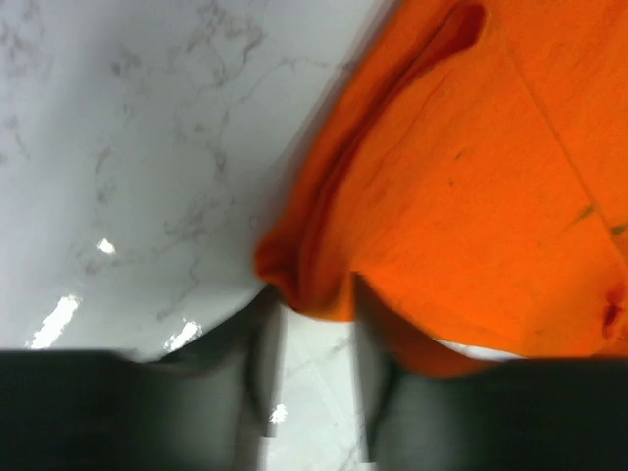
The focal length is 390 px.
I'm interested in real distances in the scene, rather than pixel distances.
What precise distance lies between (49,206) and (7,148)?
1.7 cm

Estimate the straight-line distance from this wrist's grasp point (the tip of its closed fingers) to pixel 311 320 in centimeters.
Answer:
3.4

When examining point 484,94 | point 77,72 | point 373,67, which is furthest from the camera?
point 484,94

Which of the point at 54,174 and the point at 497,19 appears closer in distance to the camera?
the point at 54,174

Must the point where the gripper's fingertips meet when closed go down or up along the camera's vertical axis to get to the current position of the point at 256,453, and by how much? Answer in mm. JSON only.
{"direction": "down", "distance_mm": 25}

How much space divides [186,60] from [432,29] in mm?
71

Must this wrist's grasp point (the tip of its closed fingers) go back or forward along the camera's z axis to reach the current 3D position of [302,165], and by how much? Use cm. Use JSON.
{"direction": "back", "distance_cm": 2.4}

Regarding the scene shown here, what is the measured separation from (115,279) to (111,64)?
63 mm

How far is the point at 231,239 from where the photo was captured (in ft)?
0.425

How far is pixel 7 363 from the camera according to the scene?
0.112ft

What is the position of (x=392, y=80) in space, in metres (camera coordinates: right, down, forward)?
(0.022, -0.047, 0.116)

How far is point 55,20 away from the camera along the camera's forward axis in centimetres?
7.7

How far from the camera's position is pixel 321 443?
10.43 inches

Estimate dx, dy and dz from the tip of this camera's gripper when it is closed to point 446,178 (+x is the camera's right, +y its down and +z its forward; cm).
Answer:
(5.2, -4.2, 0.3)

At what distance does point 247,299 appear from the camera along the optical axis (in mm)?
150

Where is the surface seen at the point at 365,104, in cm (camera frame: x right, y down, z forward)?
(1.4, -4.1, 11.7)

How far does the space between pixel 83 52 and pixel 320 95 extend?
0.060m

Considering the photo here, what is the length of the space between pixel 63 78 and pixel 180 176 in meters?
0.035

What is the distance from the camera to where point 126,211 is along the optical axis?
107mm

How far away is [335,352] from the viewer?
0.203 metres

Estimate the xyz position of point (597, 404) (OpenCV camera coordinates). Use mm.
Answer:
(23, 14, 31)

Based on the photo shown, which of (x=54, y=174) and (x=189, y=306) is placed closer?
(x=54, y=174)

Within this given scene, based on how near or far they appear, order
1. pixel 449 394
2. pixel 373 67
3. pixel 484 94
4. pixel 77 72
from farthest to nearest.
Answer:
pixel 484 94 → pixel 373 67 → pixel 77 72 → pixel 449 394

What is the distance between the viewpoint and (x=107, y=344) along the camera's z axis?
131 millimetres

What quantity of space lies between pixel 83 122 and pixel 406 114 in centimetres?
9.0

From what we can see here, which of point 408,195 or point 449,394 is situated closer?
point 449,394

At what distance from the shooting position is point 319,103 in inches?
4.54
